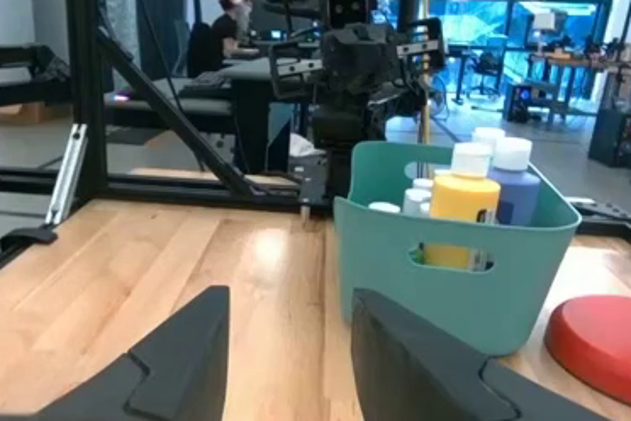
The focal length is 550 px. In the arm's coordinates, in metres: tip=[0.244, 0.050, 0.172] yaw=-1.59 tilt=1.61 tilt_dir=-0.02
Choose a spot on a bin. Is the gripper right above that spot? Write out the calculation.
Bin: at (457, 280)
Going straight down, the gripper lands: below the image
Offset right in the image ≈ 0.150 m
Offset up in the image ≈ 0.273 m
Image right, in the arm's axes = (cos(yaw), sin(yaw)) = (cos(-1.59), sin(-1.59)) = (-0.019, -1.000)
Image up, in the arm's axes = (-sin(yaw), cos(yaw)) = (1.000, -0.019)
Move = offset right · image right + offset up · image up = 0.150 · (-0.019, -1.000) + 0.273 · (1.000, -0.019) = (0.270, -0.155) m
Target = tip + move = (0.244, 0.050) + (0.270, -0.155) = (0.514, -0.105) m
Length of the move = √(0.270² + (-0.155)²) = 0.311 m
Lined up (within 0.02 m)? 0.311 ≥ 0.02, so no
